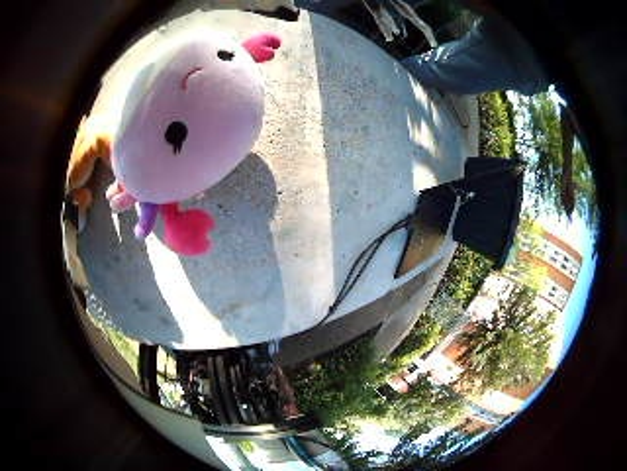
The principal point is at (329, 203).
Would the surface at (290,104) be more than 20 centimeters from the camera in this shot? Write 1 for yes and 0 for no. 0
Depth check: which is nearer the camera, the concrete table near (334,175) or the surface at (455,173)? The concrete table near (334,175) is closer.
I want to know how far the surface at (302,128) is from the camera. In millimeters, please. Somewhere near 149 millimeters.
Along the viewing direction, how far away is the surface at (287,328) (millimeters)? Around 238 millimeters.
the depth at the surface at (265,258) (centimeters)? 17 centimeters, roughly.
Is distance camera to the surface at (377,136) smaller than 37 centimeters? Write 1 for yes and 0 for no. 1
